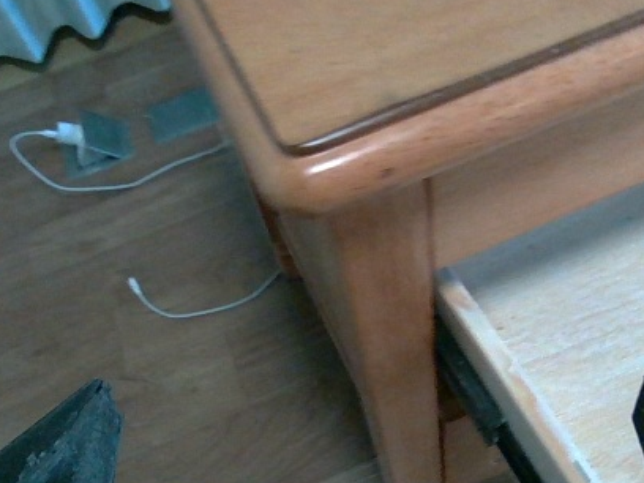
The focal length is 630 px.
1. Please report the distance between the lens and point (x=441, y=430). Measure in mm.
389 millimeters
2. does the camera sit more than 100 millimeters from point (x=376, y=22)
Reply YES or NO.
YES
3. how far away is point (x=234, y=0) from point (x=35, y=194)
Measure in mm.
884 millimeters
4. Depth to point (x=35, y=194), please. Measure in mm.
1027 millimeters
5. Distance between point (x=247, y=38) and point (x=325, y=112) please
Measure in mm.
59 millimeters
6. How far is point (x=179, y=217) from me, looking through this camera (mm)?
942 millimeters
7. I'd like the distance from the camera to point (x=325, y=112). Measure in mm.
200 millimeters
